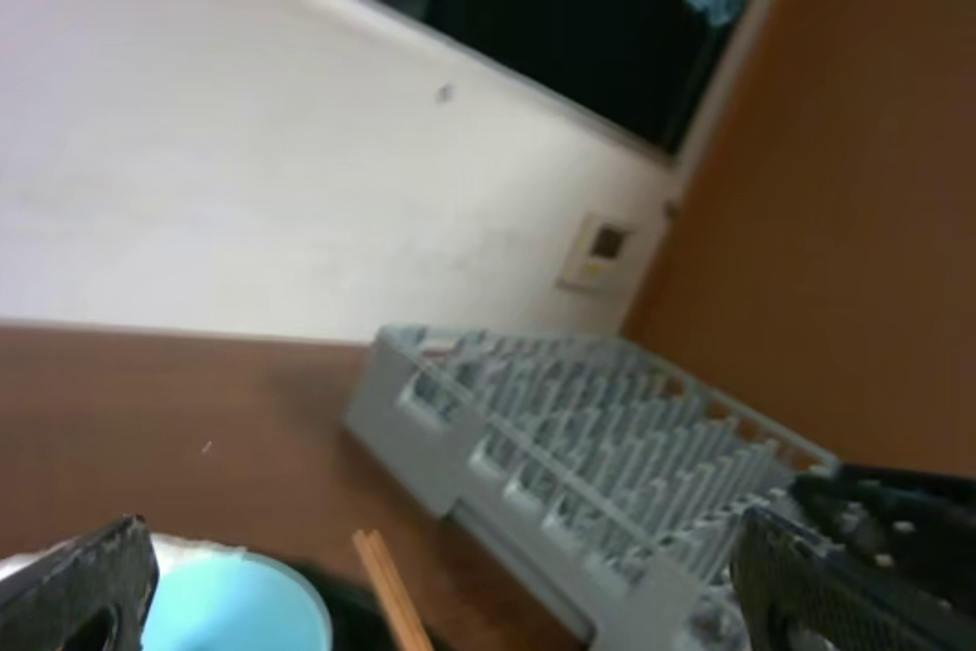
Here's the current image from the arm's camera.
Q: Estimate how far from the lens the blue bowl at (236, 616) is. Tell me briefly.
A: Maybe 27.2 cm.
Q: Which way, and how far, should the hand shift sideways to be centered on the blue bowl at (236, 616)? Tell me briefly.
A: Estimate: 9.6 cm left.
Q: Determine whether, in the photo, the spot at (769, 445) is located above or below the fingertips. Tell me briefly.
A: In the photo, the spot at (769, 445) is above the fingertips.
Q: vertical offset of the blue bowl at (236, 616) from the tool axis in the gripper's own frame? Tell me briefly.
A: Offset is 16.4 cm down.
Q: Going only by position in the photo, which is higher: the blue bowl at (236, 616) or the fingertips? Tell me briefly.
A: The fingertips are higher in the photo.
